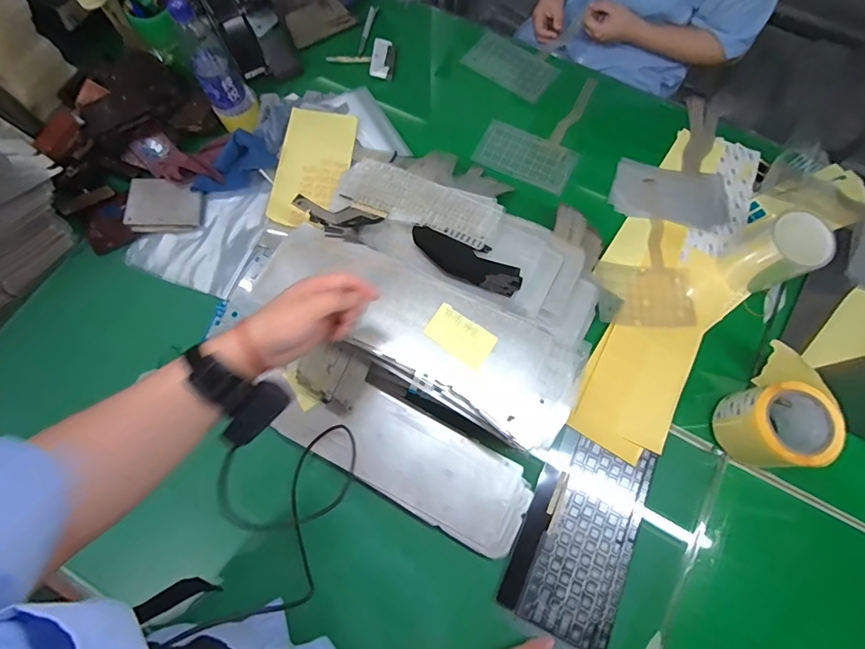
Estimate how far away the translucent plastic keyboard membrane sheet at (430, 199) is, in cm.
64.1
